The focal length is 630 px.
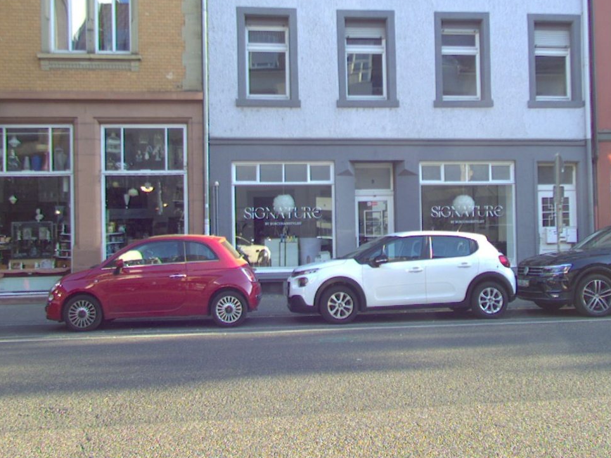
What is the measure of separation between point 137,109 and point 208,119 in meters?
1.57

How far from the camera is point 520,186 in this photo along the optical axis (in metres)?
15.1

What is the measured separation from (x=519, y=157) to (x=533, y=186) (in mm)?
760

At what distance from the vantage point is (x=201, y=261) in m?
10.2

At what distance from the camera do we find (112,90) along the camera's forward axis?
14.0m

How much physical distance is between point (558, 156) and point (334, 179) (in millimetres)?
4856

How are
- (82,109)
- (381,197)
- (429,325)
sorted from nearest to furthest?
(429,325) < (82,109) < (381,197)

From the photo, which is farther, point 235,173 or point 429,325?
point 235,173

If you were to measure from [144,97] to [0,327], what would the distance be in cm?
556

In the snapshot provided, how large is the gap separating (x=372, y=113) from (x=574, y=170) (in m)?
5.24

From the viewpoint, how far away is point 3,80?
45.2 feet

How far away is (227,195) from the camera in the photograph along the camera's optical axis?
14290 mm

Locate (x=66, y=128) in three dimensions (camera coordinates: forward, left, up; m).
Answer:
(14.08, 5.30, 2.16)

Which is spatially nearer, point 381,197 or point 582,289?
point 582,289

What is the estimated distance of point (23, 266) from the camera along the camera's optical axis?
566 inches

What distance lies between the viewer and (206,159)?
14193mm

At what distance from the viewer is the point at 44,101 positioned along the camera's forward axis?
1388 centimetres

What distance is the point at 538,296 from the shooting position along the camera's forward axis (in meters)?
10.9

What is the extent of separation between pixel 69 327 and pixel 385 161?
8230 millimetres

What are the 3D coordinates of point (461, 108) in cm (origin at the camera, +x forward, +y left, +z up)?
(1496, -371, 280)

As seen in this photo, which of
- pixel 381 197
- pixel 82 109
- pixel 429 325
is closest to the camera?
pixel 429 325

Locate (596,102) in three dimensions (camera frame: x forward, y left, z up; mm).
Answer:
(15333, -7140, 2999)
